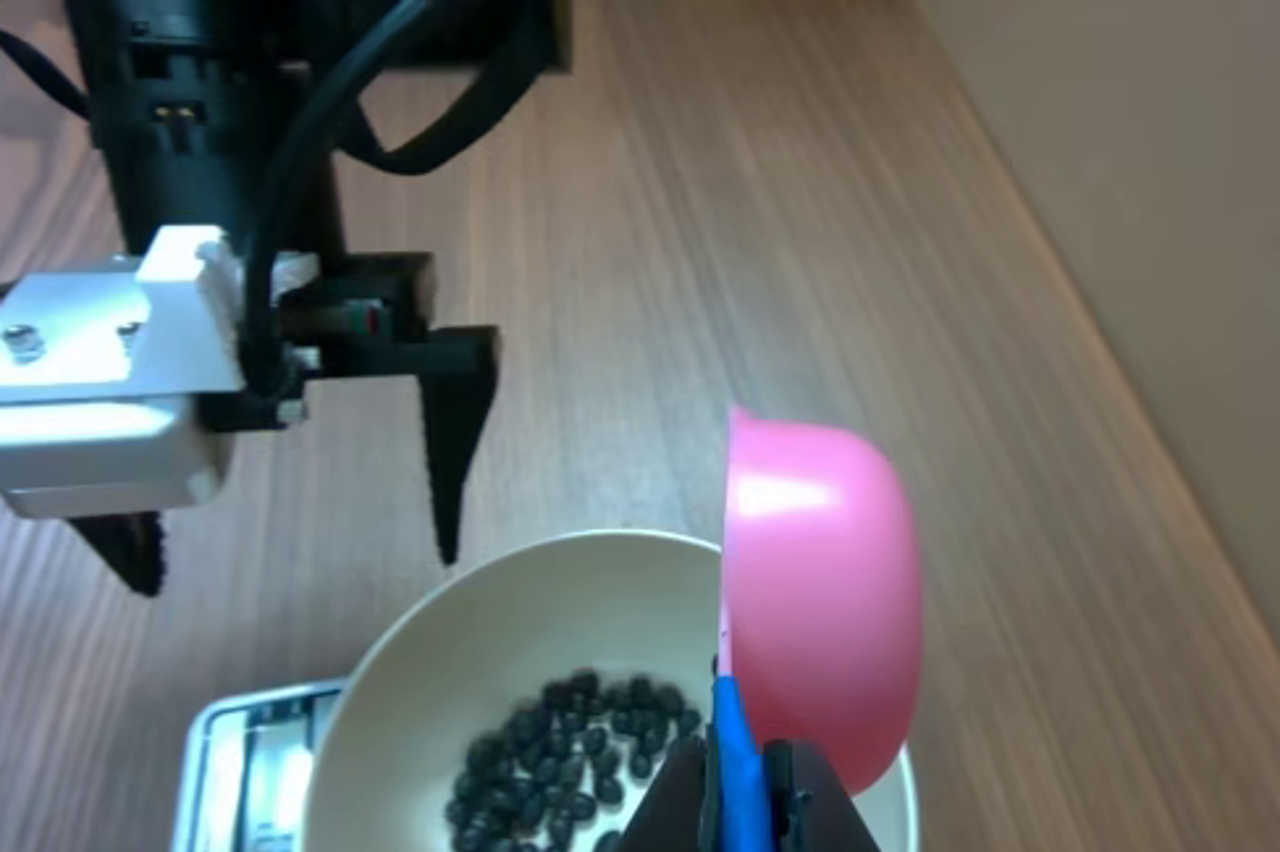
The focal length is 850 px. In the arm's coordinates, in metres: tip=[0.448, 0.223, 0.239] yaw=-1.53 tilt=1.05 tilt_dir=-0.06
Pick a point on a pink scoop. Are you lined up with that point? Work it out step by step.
Pink scoop: pixel (822, 614)
Going straight down, the gripper lands at: (750, 782)
Gap right in the image ≈ 0.013 m
Gap up in the image ≈ 0.028 m
Image right, in the arm's axes = (cos(yaw), sin(yaw)) = (cos(-1.53), sin(-1.53)) = (0.041, -0.999)
Image up, in the arm's axes = (-sin(yaw), cos(yaw)) = (0.999, 0.041)
Move = gap right · image right + gap up · image up = 0.013 · (0.041, -0.999) + 0.028 · (0.999, 0.041) = (0.029, -0.012) m
Target = tip + move = (0.448, 0.223) + (0.029, -0.012) = (0.477, 0.211) m
Distance to move = √(0.029² + (-0.012)²) = 0.031 m
Lined up (within 0.02 m)? 0.031 ≥ 0.02, so no
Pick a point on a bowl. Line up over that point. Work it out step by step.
Bowl: pixel (594, 601)
Going straight down, the gripper lands at: (750, 782)
Gap right in the image ≈ -0.025 m
Gap up in the image ≈ 0.106 m
Image right, in the arm's axes = (cos(yaw), sin(yaw)) = (cos(-1.53), sin(-1.53)) = (0.041, -0.999)
Image up, in the arm's axes = (-sin(yaw), cos(yaw)) = (0.999, 0.041)
Move = gap right · image right + gap up · image up = -0.025 · (0.041, -0.999) + 0.106 · (0.999, 0.041) = (0.105, 0.029) m
Target = tip + move = (0.448, 0.223) + (0.105, 0.029) = (0.553, 0.252) m
Distance to move = √(0.105² + 0.029²) = 0.109 m
Lined up before moving (within 0.02 m)? 0.109 ≥ 0.02, so no
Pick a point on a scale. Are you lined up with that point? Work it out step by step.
Scale: pixel (255, 732)
Going straight down, the gripper lands at: (750, 782)
Gap right in the image ≈ -0.141 m
Gap up in the image ≈ 0.071 m
Image right, in the arm's axes = (cos(yaw), sin(yaw)) = (cos(-1.53), sin(-1.53)) = (0.041, -0.999)
Image up, in the arm's axes = (-sin(yaw), cos(yaw)) = (0.999, 0.041)
Move = gap right · image right + gap up · image up = -0.141 · (0.041, -0.999) + 0.071 · (0.999, 0.041) = (0.065, 0.144) m
Target = tip + move = (0.448, 0.223) + (0.065, 0.144) = (0.513, 0.367) m
Distance to move = √(0.065² + 0.144²) = 0.158 m
Lined up (within 0.02 m)? 0.158 ≥ 0.02, so no
